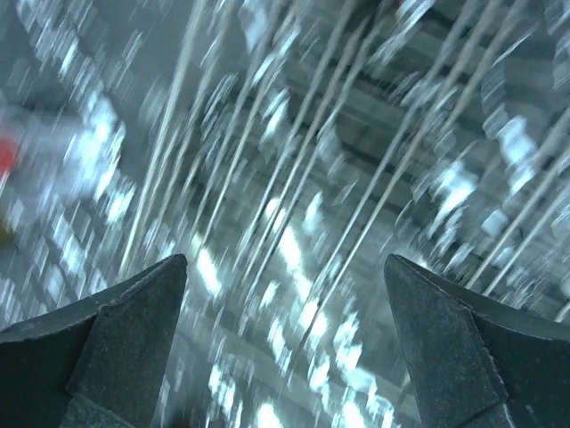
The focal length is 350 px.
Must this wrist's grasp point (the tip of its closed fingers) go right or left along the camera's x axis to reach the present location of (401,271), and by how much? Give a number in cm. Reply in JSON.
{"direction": "right", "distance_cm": 4.4}

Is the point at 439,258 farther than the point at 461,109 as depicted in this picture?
Yes

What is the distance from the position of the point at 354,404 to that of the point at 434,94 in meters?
0.325

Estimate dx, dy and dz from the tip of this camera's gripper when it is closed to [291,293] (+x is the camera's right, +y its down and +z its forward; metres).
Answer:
(0.005, 0.060, 0.218)

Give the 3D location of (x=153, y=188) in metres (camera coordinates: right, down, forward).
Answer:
(-0.148, -0.032, 0.383)

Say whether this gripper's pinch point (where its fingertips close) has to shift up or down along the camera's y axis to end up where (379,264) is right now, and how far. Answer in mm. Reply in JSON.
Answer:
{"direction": "down", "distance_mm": 25}

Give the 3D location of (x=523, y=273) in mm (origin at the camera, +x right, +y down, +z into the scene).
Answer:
(201, 47, 295)

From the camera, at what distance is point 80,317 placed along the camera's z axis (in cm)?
8.3

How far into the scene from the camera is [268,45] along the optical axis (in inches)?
12.10

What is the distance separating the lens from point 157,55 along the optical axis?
0.341m

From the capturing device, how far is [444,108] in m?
0.280

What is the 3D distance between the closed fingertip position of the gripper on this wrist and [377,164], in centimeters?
18.8

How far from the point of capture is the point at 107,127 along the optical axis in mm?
379

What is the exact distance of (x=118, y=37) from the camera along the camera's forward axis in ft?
1.141

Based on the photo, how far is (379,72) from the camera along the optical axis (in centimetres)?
28.7

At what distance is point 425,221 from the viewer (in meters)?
0.309

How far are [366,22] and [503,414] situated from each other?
0.947 feet

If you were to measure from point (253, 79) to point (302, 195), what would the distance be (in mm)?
116

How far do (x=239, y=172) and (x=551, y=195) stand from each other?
0.269 meters

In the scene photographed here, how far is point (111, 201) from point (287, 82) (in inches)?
9.74

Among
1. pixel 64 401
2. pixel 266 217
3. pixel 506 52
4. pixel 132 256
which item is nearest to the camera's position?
pixel 64 401

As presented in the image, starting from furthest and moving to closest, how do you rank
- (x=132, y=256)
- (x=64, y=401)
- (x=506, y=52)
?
(x=132, y=256) > (x=506, y=52) > (x=64, y=401)

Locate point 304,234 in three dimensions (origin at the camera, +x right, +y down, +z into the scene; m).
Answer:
(0.015, 0.017, 0.344)

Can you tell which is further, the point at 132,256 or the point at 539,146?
the point at 132,256

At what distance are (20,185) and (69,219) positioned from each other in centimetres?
8.3

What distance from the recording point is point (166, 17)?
328 mm
